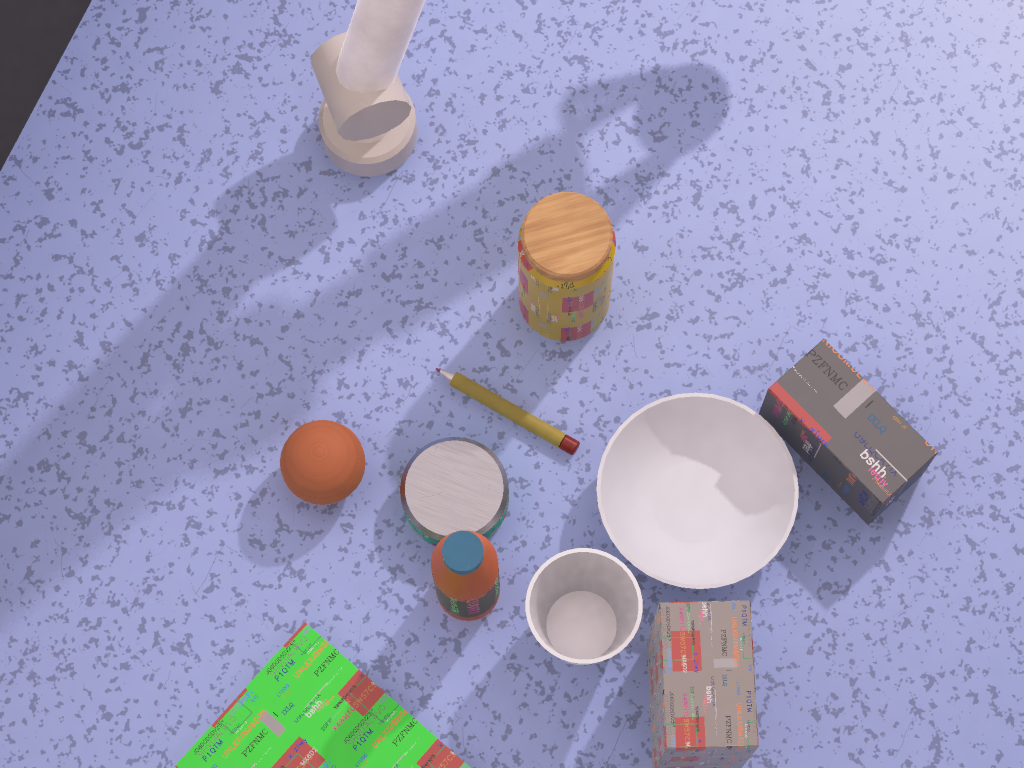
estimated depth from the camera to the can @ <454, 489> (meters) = 1.67
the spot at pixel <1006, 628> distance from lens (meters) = 1.67
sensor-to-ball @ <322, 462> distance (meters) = 1.65
